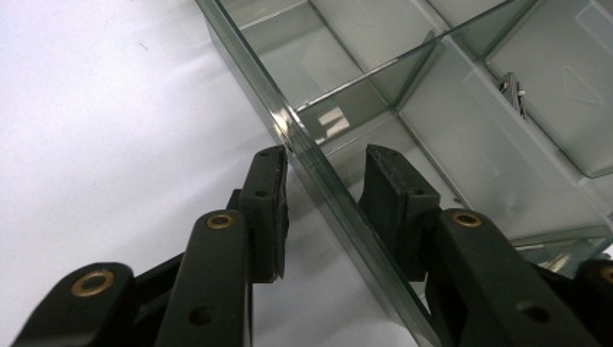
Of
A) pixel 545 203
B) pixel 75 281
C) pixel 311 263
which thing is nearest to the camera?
pixel 75 281

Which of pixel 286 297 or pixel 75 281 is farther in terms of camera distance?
pixel 286 297

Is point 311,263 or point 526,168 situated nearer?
point 526,168

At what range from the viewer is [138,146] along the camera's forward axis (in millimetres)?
114

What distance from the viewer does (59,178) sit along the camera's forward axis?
0.355 feet

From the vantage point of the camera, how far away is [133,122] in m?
0.117

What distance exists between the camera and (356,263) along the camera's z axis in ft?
0.335

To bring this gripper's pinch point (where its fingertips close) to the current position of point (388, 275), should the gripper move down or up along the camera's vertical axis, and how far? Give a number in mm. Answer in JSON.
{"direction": "down", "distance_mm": 19}

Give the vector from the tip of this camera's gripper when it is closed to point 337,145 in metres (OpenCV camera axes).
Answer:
(0.002, -0.013, 0.005)

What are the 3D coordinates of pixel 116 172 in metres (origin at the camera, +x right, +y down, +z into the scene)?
(-0.067, 0.000, 0.110)

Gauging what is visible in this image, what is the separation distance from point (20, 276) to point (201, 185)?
0.061 meters

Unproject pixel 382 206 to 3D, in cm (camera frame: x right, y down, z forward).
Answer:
(1.9, 0.8, 8.0)

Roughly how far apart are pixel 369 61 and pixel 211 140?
0.221 ft

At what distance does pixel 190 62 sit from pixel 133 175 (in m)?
0.050

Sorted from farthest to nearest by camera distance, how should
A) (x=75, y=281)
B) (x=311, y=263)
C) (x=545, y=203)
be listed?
(x=311, y=263), (x=545, y=203), (x=75, y=281)

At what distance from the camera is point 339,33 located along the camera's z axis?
13.1cm

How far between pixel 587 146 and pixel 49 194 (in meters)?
0.192

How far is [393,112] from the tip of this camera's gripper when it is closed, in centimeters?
3.7

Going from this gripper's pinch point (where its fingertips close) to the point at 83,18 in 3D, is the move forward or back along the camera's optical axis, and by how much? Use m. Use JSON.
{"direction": "forward", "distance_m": 0.018}

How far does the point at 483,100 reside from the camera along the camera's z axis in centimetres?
8.4

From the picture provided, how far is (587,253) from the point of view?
69 mm

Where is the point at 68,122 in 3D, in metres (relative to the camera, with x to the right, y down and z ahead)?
(-0.088, -0.019, 0.115)

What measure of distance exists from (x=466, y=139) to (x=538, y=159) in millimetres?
22

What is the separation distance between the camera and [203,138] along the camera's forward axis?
0.381 feet

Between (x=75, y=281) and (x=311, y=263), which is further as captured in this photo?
(x=311, y=263)

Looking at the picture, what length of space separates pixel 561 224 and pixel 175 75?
13.6cm

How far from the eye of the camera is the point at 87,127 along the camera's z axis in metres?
0.115
